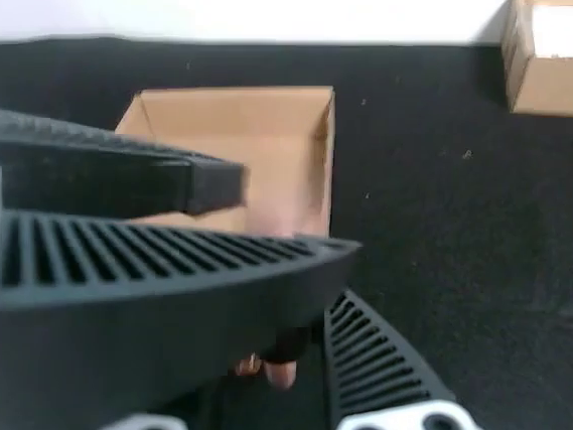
In this image, the depth of the spot at (304, 416) is roughly 23 cm.
Looking at the spot at (496, 294) and the spot at (428, 70), what sits nearer the lens is the spot at (496, 294).
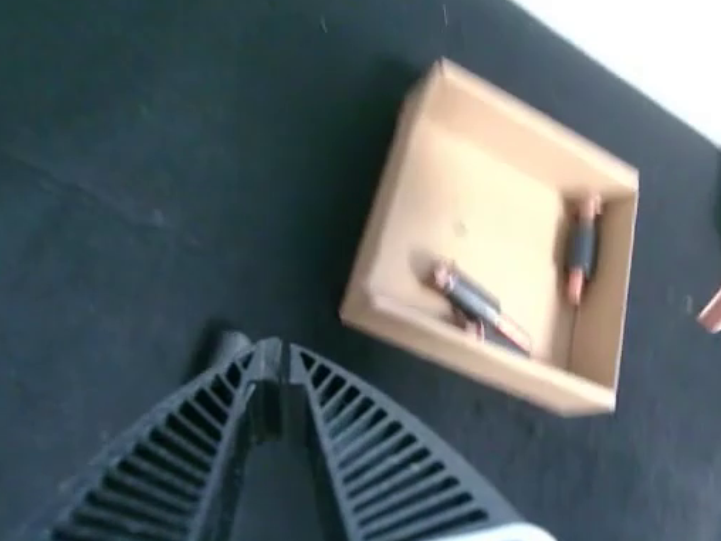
In this image, the depth of the spot at (488, 260) is roughly 43 cm.
Looking at the spot at (51, 348) and the spot at (552, 189), what sits nearer the lens is the spot at (51, 348).
